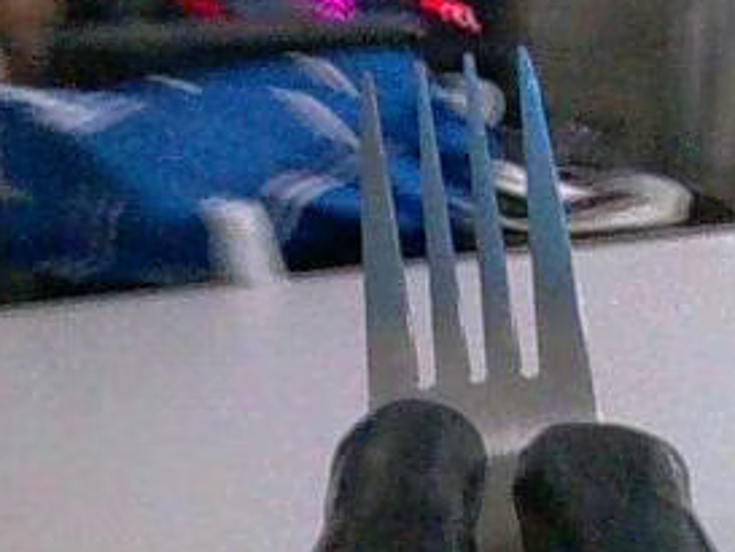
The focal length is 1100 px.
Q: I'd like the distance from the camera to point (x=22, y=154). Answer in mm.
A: 774
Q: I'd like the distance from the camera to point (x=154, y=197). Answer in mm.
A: 736
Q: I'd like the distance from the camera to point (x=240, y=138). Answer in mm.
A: 762
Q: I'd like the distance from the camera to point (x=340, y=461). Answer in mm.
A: 95
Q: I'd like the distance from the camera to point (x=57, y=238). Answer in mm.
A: 785
